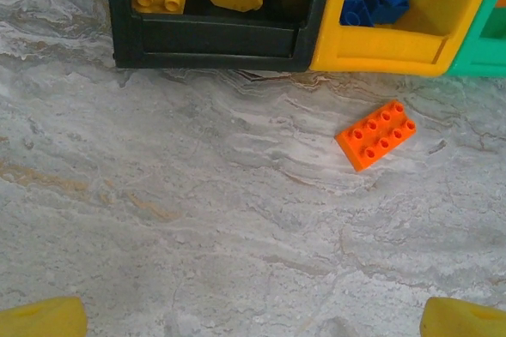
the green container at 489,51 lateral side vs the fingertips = Right.
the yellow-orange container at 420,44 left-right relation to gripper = Right.
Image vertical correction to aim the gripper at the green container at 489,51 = Up.
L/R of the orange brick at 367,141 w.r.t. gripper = Right.
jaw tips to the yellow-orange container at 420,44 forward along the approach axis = 19.4cm.
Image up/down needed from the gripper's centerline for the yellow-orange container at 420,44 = Up.
